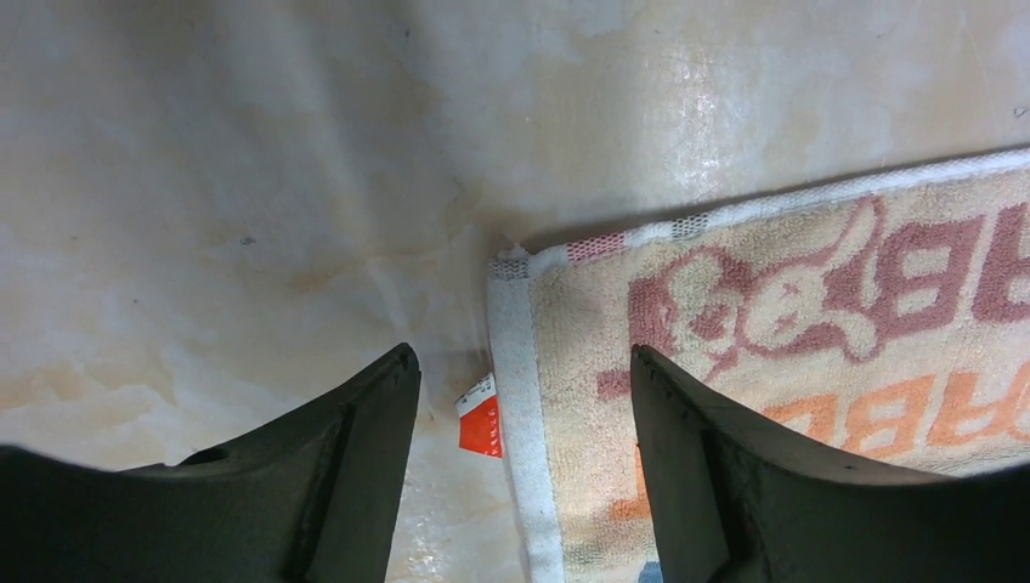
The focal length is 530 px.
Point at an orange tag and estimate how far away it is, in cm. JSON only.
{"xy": [482, 423], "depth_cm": 17.1}
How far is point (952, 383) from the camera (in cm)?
20.2
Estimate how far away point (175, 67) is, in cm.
11.9
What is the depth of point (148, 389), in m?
0.155
